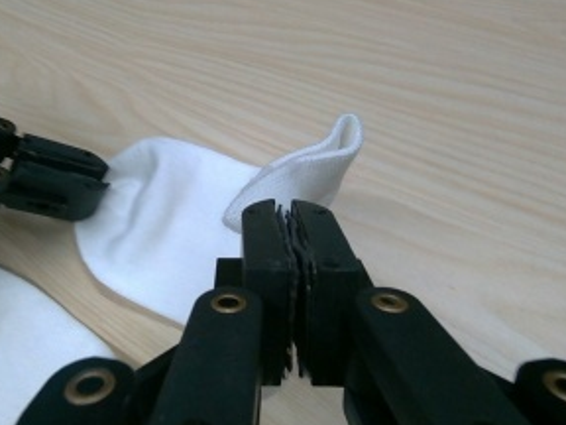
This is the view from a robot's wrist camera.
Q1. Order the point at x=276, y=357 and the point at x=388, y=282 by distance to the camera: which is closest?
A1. the point at x=276, y=357

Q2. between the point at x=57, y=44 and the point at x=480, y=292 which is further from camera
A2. the point at x=57, y=44

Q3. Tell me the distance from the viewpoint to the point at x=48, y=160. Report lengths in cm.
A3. 17.9 cm

